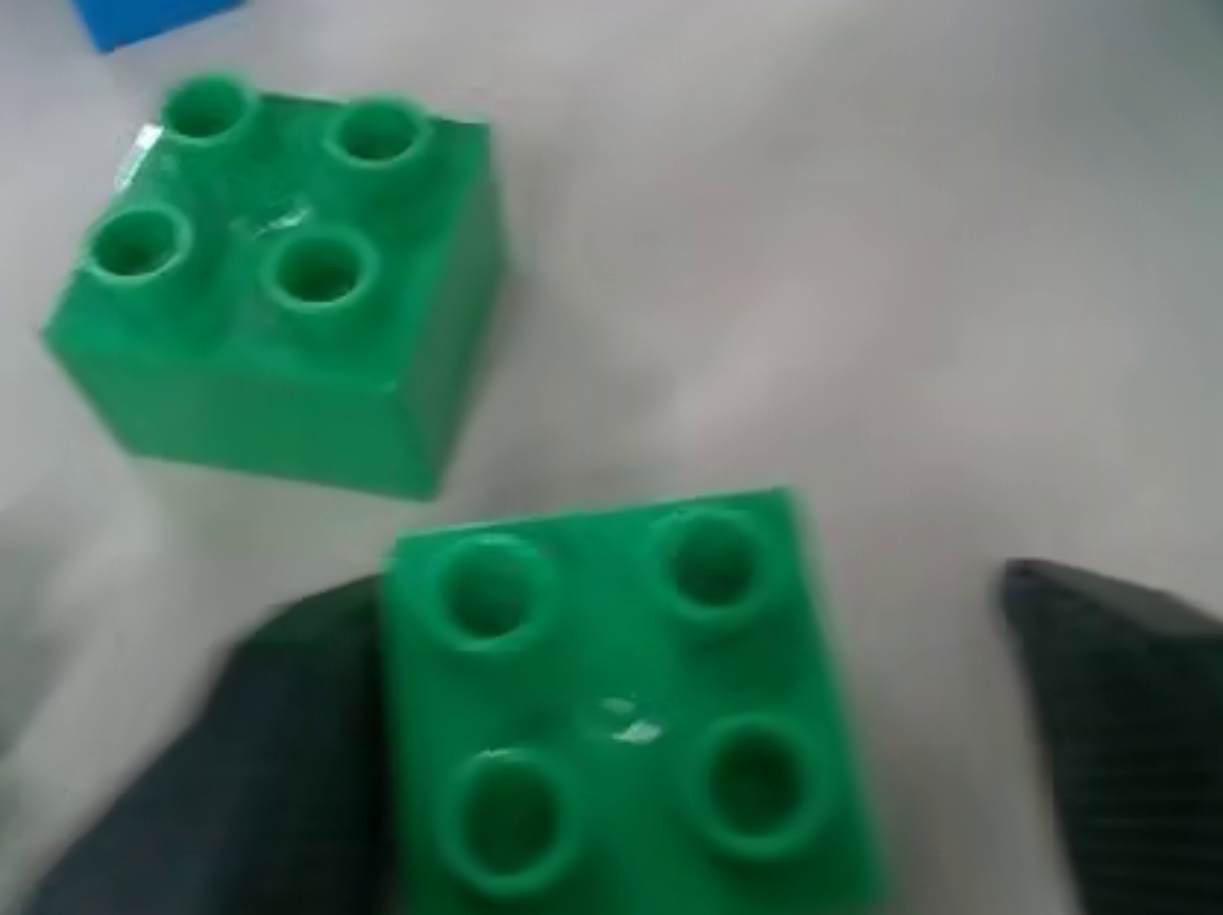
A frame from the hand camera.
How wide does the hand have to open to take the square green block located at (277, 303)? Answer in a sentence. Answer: To fit around the square green block located at (277, 303), the fingers should spread 0.037 m.
